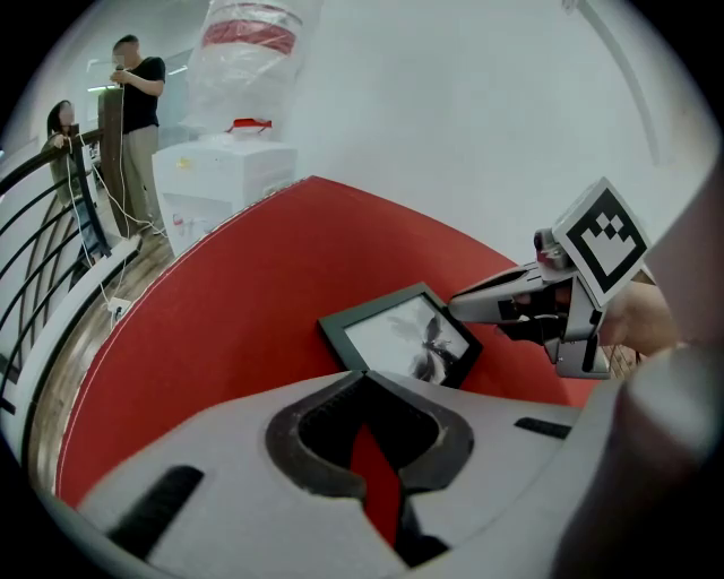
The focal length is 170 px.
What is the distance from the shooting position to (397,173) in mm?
497

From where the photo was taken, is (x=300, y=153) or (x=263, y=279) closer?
(x=263, y=279)

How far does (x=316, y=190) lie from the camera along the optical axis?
1.310 feet

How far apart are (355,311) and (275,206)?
260 millimetres

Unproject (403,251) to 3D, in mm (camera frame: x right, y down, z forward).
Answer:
(74, -68, 303)

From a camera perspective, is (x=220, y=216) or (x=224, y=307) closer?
(x=224, y=307)

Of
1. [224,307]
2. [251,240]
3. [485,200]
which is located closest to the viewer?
[224,307]

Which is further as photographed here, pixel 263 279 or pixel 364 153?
pixel 364 153

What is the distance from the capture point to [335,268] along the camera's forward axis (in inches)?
8.15

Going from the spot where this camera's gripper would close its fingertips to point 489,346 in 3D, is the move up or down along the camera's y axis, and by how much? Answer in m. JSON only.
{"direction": "down", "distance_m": 0.024}

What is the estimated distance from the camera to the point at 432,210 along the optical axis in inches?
22.53

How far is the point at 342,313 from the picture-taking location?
0.489 ft

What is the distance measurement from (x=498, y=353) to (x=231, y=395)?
289mm

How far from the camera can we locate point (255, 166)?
0.870 ft

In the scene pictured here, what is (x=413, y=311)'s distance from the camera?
180 millimetres

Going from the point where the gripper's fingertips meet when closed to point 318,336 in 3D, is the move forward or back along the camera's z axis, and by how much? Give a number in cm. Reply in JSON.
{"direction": "forward", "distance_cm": 2.9}

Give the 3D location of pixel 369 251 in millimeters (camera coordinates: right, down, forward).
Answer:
(10, -58, 262)

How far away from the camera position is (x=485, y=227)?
1.930 feet

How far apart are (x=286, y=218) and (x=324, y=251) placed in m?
0.10

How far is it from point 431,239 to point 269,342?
1.368ft

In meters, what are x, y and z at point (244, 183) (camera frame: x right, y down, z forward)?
(-0.226, -0.202, 0.258)

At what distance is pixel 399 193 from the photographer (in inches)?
21.39

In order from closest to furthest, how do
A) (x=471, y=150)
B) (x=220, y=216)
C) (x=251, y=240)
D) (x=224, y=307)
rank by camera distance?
(x=224, y=307)
(x=251, y=240)
(x=220, y=216)
(x=471, y=150)

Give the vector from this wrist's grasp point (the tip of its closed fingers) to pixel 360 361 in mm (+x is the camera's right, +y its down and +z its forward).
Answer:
(-10, 6, 23)

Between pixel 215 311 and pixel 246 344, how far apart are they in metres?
0.04

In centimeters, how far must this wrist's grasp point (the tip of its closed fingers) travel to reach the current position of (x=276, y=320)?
9.0

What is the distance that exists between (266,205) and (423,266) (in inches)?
11.97
